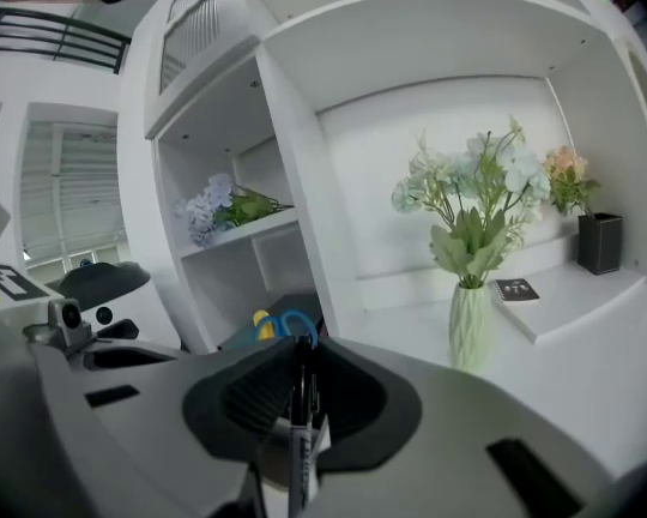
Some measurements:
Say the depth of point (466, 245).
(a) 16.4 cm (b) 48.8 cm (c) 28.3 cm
a
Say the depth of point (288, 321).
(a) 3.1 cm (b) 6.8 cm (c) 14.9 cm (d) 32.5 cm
d
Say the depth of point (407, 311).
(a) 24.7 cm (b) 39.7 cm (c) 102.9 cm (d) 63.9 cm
b
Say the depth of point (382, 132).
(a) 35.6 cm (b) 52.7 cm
a
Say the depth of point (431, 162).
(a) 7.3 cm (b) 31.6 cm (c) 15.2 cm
c
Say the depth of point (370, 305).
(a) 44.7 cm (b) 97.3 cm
a
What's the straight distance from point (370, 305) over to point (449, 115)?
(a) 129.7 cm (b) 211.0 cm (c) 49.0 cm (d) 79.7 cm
c
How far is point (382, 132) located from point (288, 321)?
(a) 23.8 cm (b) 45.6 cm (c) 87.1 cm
b
